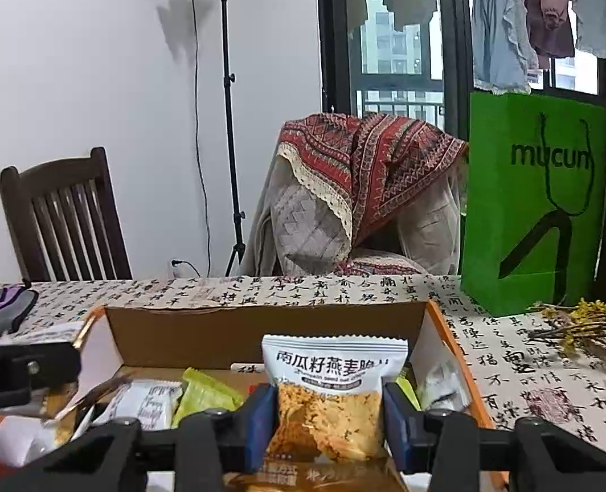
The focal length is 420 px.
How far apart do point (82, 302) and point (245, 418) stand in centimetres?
60.2

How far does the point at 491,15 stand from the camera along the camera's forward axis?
2058mm

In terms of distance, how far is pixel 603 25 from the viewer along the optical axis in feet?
6.770

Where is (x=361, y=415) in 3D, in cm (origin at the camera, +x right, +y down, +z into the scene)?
(1.9, 5.5, 12.9)

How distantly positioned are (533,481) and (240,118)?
1768mm

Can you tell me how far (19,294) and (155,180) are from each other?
3.207 ft

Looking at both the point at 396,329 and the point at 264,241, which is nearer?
the point at 396,329

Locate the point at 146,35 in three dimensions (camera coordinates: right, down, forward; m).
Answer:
(-0.599, -0.817, 1.401)

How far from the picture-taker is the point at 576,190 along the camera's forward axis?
1.436ft

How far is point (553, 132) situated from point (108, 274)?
113.6 centimetres

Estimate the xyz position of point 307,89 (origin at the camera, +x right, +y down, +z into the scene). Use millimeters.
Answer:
(15, -695, 1788)

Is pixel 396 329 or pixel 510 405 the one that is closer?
pixel 510 405

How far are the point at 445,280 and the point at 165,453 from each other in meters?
0.569

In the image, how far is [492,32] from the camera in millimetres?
2091

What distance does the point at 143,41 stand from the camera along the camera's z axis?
1389mm

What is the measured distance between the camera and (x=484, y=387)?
346 millimetres

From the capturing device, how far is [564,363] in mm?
365

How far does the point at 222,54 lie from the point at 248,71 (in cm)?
13.5

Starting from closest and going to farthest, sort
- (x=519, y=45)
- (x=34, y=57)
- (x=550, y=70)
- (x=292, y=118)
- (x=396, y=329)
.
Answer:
(x=396, y=329) → (x=34, y=57) → (x=292, y=118) → (x=519, y=45) → (x=550, y=70)

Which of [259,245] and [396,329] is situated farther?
[259,245]

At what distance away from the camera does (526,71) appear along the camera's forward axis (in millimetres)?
2099

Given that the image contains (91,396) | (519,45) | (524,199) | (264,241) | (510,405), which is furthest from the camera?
(519,45)

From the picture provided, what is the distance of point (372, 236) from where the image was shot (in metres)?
1.201
